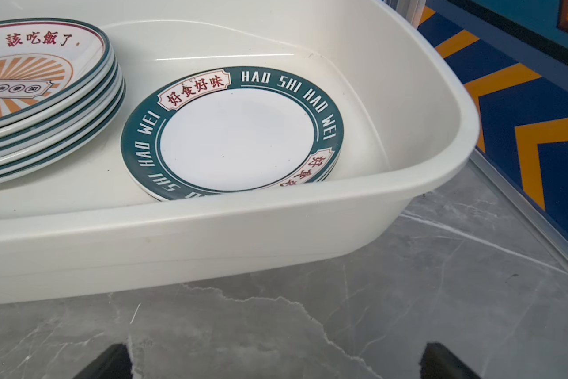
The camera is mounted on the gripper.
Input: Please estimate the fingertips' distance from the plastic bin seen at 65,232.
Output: Around 0.083 m, I'd say.
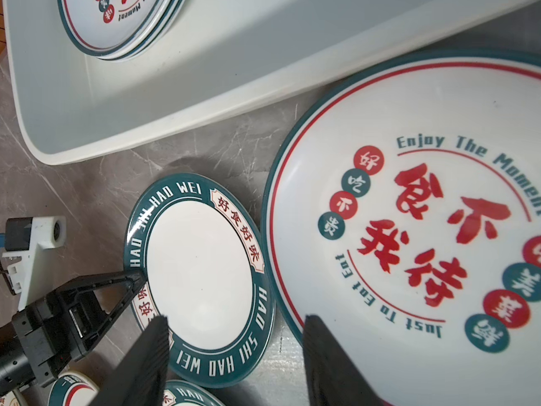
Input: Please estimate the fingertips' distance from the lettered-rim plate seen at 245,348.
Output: Around 0.167 m, I'd say.
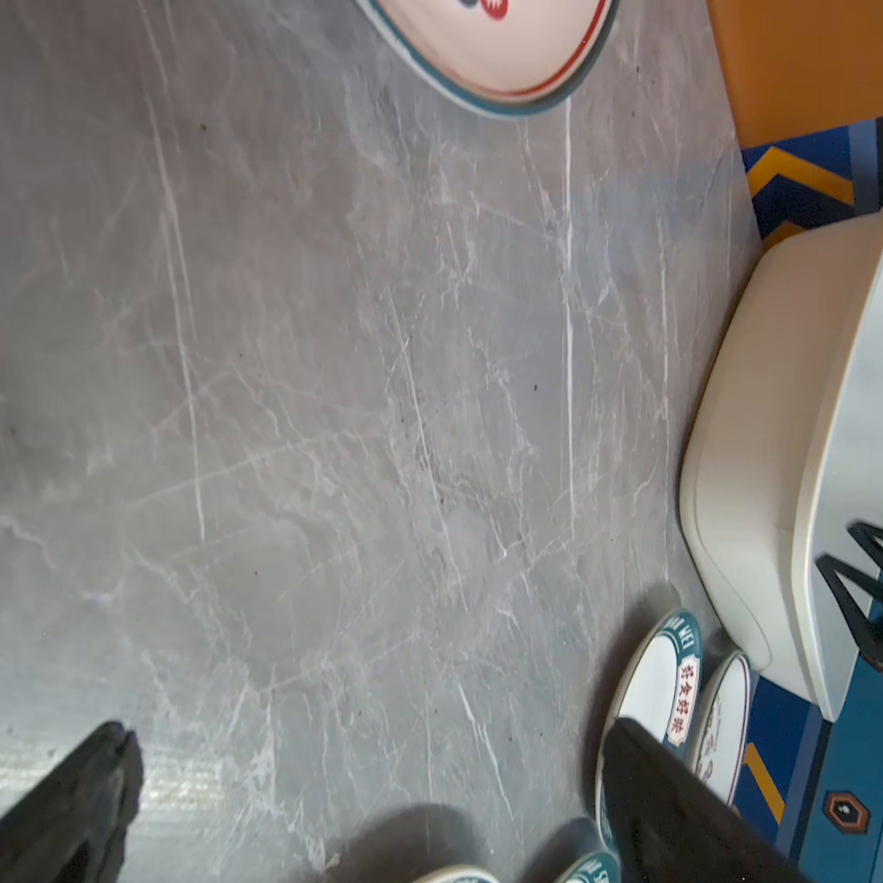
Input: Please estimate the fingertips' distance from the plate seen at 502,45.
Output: Around 0.242 m, I'd say.
